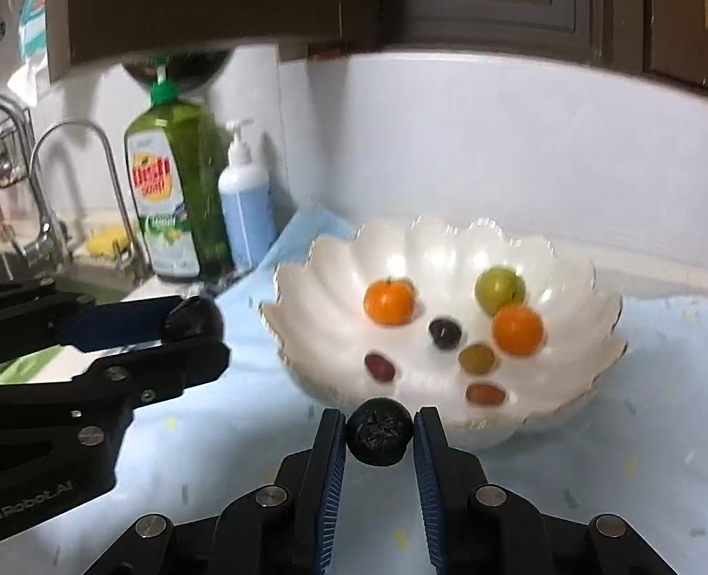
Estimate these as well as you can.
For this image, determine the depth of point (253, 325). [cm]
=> About 39.6cm.
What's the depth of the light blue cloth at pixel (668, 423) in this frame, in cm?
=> About 23.6cm.
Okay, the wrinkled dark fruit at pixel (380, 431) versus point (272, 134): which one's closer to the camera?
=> The wrinkled dark fruit at pixel (380, 431).
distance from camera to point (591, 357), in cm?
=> About 25.5cm.
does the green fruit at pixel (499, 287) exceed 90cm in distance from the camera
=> No.
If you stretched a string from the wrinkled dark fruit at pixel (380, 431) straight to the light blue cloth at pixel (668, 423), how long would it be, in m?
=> About 0.279m.
